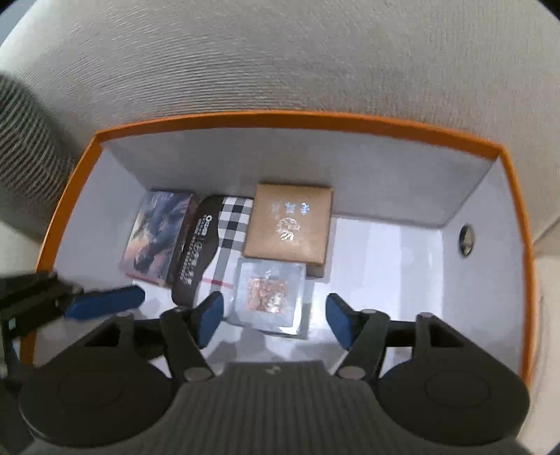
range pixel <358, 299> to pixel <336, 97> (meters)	0.137
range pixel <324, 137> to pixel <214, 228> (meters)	0.114
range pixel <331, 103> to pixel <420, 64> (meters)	0.058
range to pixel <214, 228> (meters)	0.210
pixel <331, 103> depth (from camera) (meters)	0.137
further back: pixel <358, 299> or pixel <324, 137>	pixel <358, 299>
